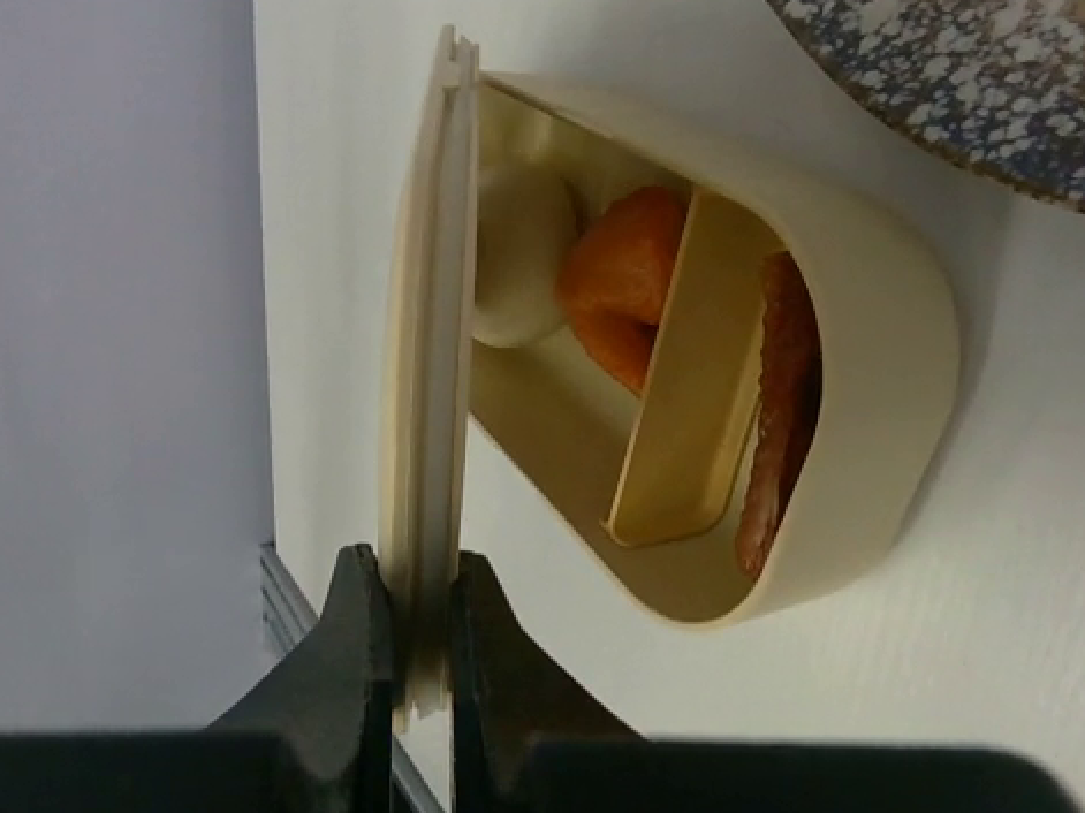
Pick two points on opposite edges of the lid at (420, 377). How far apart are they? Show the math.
Actual span: about 1.0 cm
Edges: (386, 375), (467, 380)
Span in pixels = sqrt((467 - 386)^2 + (380 - 375)^2) = 81 px
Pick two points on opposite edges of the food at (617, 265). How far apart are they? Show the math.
Actual span: about 4.7 cm
Edges: (594, 358), (637, 191)
Span in pixels = sqrt((637 - 594)^2 + (358 - 191)^2) = 172 px
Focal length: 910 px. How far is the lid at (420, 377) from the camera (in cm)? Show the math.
Distance = focal length * actual span / span in pixels = 910 * 1.0 / 81 = 11.2 cm
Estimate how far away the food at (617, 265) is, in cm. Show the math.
Distance = focal length * actual span / span in pixels = 910 * 4.7 / 172 = 24.9 cm
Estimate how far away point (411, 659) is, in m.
0.125
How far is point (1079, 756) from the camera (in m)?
0.169
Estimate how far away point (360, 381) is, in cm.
51.1
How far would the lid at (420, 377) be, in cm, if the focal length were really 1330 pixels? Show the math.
Distance = focal length * actual span / span in pixels = 1330 * 1.0 / 81 = 16.4 cm
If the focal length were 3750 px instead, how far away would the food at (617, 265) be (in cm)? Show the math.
Distance = focal length * actual span / span in pixels = 3750 * 4.7 / 172 = 102.5 cm
